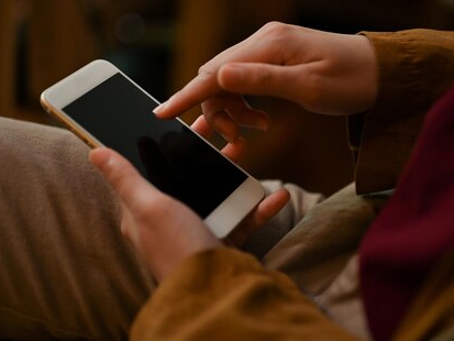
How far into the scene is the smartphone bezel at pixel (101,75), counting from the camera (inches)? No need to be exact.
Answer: 25 inches from the camera.
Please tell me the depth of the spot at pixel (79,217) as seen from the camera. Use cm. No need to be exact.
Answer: I'd estimate 58 centimetres.
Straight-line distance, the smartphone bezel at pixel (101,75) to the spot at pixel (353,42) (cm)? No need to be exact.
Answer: They're about 15 centimetres apart.
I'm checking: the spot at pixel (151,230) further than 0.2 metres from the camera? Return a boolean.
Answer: True
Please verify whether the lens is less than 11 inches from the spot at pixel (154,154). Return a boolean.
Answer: False
